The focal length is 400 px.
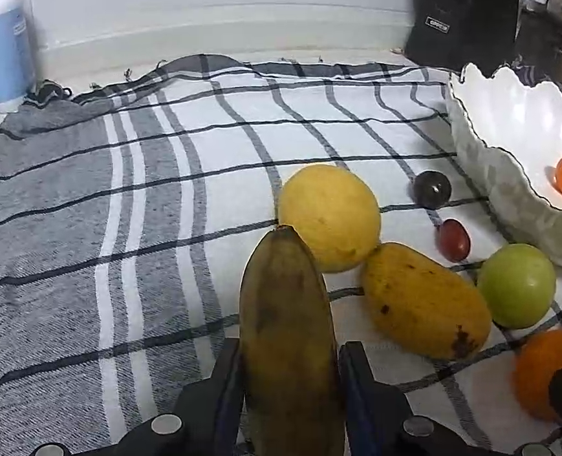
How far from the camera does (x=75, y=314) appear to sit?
0.607 ft

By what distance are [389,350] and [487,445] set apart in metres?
0.072

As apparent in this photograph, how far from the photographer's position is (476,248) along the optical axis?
249mm

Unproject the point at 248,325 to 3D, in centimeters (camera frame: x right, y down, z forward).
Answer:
(-0.9, 2.7, 10.6)

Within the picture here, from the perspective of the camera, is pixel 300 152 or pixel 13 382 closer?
pixel 13 382

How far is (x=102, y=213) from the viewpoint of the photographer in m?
0.241

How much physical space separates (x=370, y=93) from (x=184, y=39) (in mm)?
228

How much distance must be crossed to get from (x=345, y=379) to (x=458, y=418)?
0.107 meters

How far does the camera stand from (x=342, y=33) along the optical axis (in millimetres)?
506

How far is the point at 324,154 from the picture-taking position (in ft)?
1.020

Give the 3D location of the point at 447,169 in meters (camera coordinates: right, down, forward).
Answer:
(0.141, -0.051, 0.317)

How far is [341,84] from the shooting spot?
406mm

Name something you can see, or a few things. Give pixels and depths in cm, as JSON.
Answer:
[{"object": "brown-spotted banana", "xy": [289, 367], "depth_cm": 9.8}, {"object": "checked cloth", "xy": [70, 264], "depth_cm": 20.8}]

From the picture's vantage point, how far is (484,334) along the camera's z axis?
0.164 meters

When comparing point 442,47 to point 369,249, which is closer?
point 369,249

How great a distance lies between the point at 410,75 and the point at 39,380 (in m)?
0.477

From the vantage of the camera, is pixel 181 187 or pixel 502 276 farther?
pixel 181 187

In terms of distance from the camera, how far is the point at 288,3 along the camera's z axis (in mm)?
464
